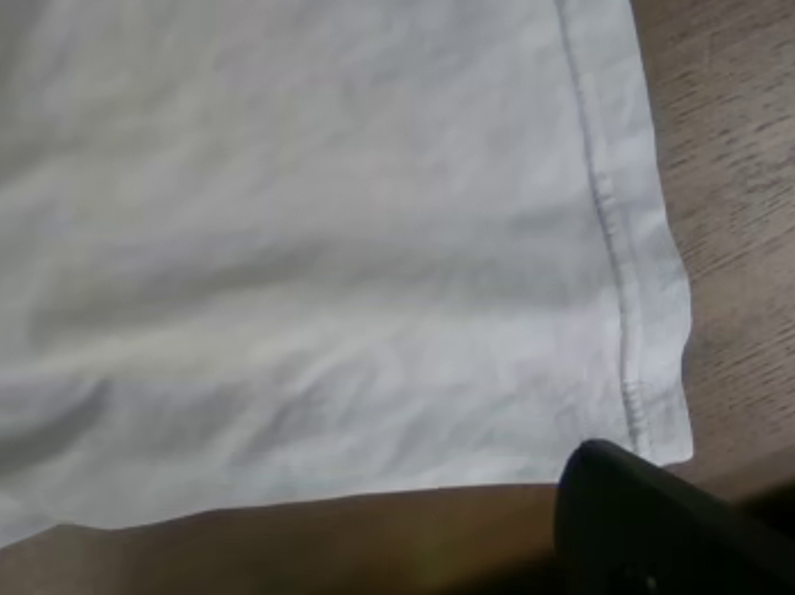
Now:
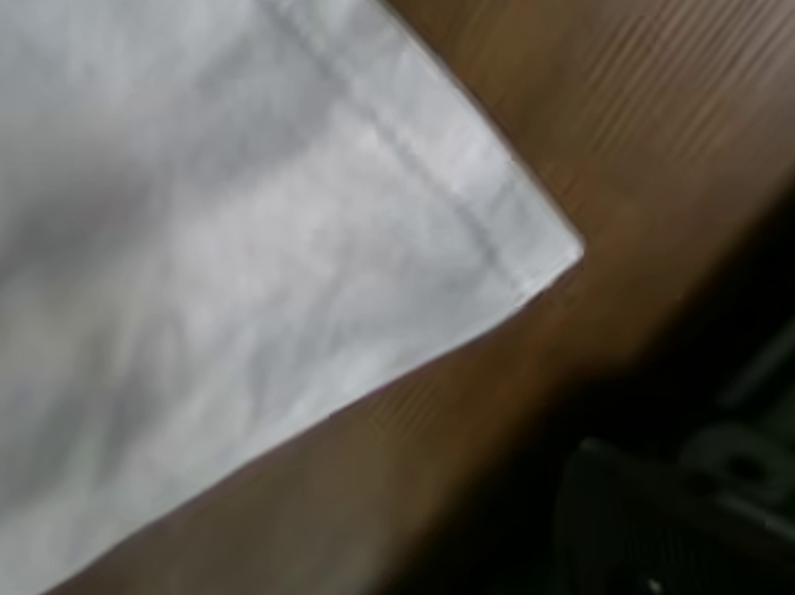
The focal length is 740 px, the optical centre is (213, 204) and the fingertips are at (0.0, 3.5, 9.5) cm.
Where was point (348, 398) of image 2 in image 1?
[467, 482]
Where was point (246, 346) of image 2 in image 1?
[413, 411]
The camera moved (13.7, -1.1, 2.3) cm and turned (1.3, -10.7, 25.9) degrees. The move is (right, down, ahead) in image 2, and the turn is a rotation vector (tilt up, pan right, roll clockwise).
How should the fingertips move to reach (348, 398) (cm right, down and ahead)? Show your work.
Match in image 1: (467, 482)
Lens distortion: small
Corrected for the turn = (467, 482) rotated by (-1.3, 10.7, -25.9) degrees = (748, 343)
Parallax in x = 748 - 348 = 400 px
Pixels from centre = 748 - 213 = 535 px
Depth = (focal length * move right - pixels from centre * move ahead) / parallax = (740 * 13.7 - 535 * 2.3) / 400 = (10138 - 1230.5) / 400 = 8907.5 / 400 = 22.3 cm
Right of the camera = (x - centre x) * depth / focal length = (348 - 213) * 22.3 / 740 = 4.1 cm
Down from the camera = (y - centre y) * depth / focal length = (398 - 204) * 22.3 / 740 = 5.8 cm
Offset = (right, down, depth) - fingertips = (4.1, 5.8, 22.3) - (0.0, 3.5, 9.5) = (4.1, 2.3, 12.8) cm
Between the fingers? no
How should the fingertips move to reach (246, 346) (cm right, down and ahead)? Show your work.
Match in image 1: (413, 411)
Lens distortion: small
Corrected for the turn = (413, 411) rotated by (-1.3, 10.7, -25.9) degrees = (651, 296)
Parallax in x = 651 - 246 = 405 px
Pixels from centre = 651 - 213 = 438 px
Depth = (focal length * move right - pixels from centre * move ahead) / parallax = (740 * 13.7 - 438 * 2.3) / 405 = (10138 - 1007.4) / 405 = 9130.6 / 405 = 22.5 cm
Right of the camera = (x - centre x) * depth / focal length = (246 - 213) * 22.5 / 740 = 1.0 cm
Down from the camera = (y - centre y) * depth / focal length = (346 - 204) * 22.5 / 740 = 4.3 cm
Offset = (right, down, depth) - fingertips = (1.0, 4.3, 22.5) - (0.0, 3.5, 9.5) = (1.0, 0.8, 13.0) cm
Between the fingers? no
